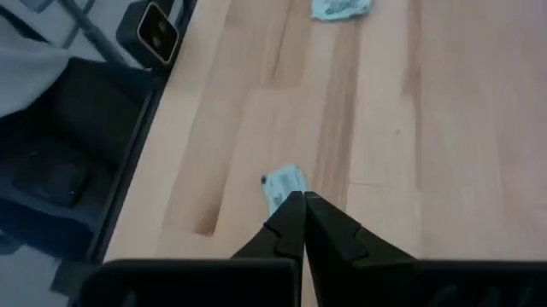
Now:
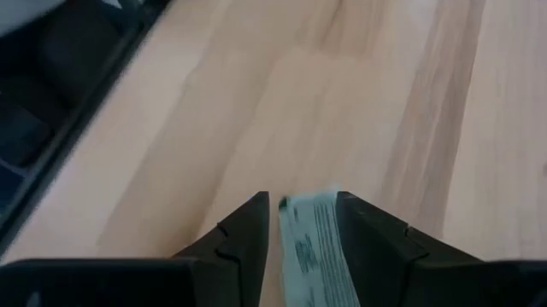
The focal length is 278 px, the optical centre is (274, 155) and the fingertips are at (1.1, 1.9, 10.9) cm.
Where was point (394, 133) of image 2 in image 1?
[319, 128]
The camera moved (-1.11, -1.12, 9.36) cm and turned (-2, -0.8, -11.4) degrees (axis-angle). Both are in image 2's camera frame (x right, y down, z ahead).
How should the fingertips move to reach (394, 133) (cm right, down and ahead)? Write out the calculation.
Match in image 1: (319, 128)
Lens distortion: small
Without the rotation = (319, 128) rotated by (2, 0.8, 11.4) degrees = (329, 128)
Shift in x = 329 - 394 = -65 px
Pixels from centre = 329 - 274 = 55 px
Depth = (focal length · move right - pixels from centre · move ahead) / shift = (278 · (-1.11) - 55 · 9.36) / (-65) = (-308.58 - 514.8) / (-65) = -823.38 / (-65) = 12.7 cm
Right of the camera = (x - centre x) · depth / focal length = (394 - 274) · 12.7 / 278 = 5.5 cm
Down from the camera = (y - centre y) · depth / focal length = (133 - 155) · 12.7 / 278 = -1.0 cm
From the fingertips = (right, down, depth) - fingertips = (5.5, -1.0, 12.7) - (1.1, 1.9, 10.9) = (4.4, -2.9, 1.8) cm
Between the fingers? no
